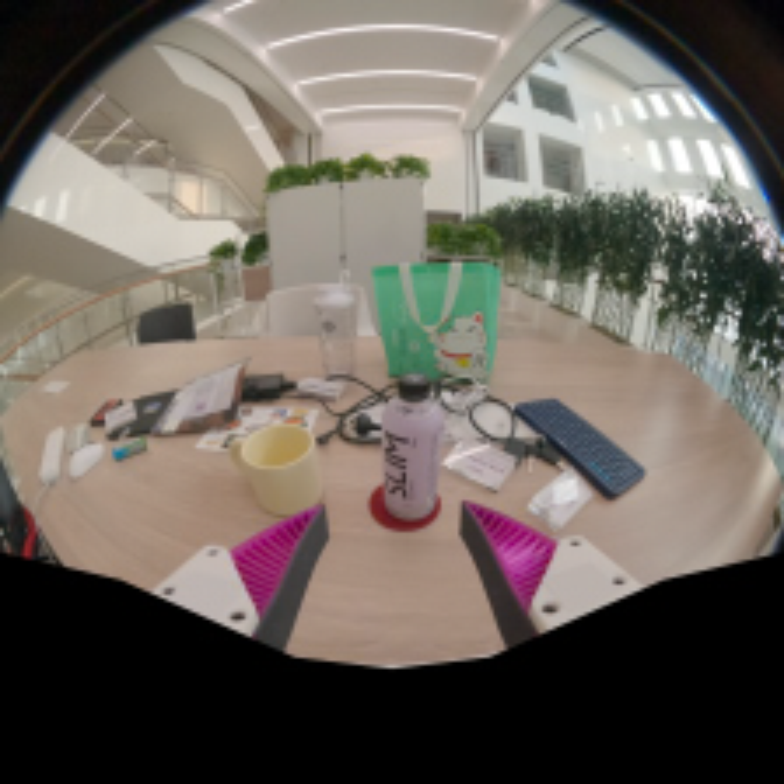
### Is a leftward sweep from the image centre the one that risks meeting the black keyboard at pixel 579,442?
no

### With sorted(objs, key=lambda o: o.x), would the black keyboard at pixel 579,442 appear after or before a detection at the image's centre column?
after

